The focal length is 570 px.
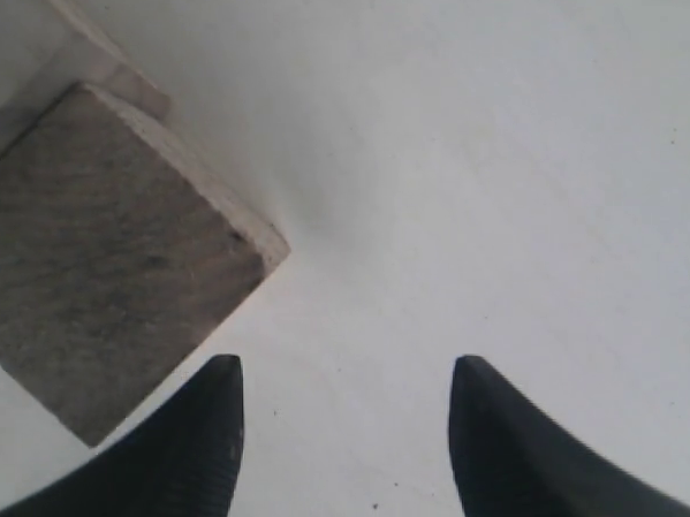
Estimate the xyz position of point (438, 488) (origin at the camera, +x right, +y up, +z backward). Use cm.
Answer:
(2.7, -6.6, -16.5)

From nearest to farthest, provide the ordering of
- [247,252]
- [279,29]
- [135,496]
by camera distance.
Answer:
[135,496], [247,252], [279,29]

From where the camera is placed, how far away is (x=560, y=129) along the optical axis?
154 mm

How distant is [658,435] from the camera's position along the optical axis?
0.165 metres

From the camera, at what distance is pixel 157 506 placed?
0.070 metres

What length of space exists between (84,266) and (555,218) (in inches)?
4.68

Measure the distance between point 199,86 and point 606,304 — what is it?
0.414ft

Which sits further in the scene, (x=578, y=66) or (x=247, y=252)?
(x=578, y=66)

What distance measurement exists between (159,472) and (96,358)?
0.103 ft

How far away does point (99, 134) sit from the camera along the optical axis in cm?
9.5

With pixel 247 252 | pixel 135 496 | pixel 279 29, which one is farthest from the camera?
pixel 279 29

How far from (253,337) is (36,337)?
0.221 feet

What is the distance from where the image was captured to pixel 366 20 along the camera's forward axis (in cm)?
14.9

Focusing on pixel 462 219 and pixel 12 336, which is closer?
pixel 12 336

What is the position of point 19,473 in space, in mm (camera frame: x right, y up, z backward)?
(-91, -60, -161)

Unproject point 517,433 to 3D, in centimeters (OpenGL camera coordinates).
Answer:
(2.6, -2.6, -8.7)

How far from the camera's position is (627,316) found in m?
0.161

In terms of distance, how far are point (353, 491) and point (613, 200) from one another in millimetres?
109

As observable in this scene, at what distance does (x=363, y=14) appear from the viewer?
0.148 meters

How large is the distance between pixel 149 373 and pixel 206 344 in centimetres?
5.9

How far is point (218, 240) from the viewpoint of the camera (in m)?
0.097

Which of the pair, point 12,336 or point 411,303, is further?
point 411,303

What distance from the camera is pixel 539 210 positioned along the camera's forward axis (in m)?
0.156
